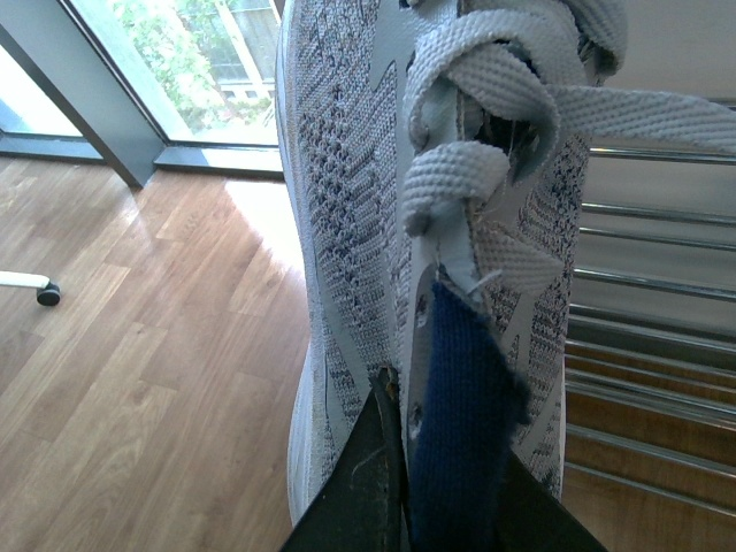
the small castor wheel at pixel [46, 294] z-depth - 112.4 centimeters.
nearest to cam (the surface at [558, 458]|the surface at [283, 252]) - The surface at [558, 458].
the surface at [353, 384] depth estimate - 11.1 centimeters.
